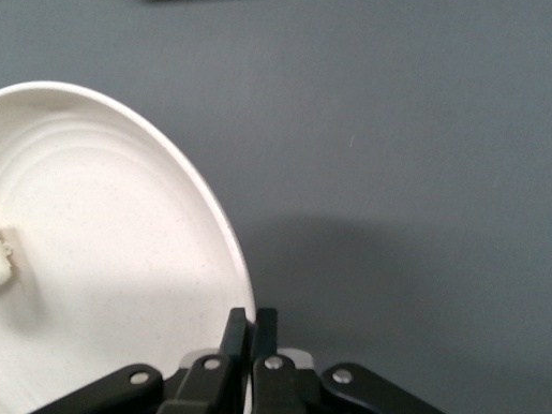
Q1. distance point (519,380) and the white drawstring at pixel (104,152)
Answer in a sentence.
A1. I can't spot any white drawstring.

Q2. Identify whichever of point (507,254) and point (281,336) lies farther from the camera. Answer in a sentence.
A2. That would be point (281,336).

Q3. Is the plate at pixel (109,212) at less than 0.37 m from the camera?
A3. Yes

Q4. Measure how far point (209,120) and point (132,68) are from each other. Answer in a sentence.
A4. They're about 0.095 m apart.

